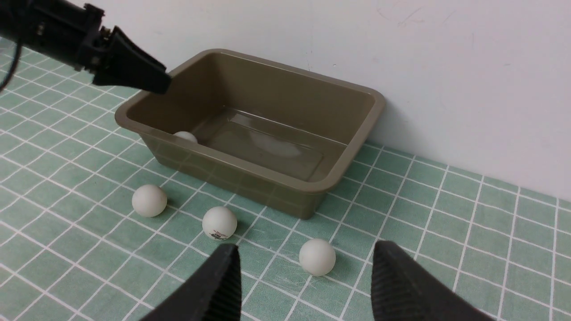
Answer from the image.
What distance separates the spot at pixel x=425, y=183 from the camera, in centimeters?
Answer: 56.7 centimeters
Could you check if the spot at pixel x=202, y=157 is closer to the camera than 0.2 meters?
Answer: No
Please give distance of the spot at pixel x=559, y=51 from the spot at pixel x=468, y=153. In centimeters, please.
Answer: 17.5 centimeters
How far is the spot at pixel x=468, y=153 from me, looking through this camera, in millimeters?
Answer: 568 millimeters
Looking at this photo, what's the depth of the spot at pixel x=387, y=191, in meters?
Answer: 0.556 meters
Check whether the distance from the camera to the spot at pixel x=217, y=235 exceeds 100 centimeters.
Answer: No
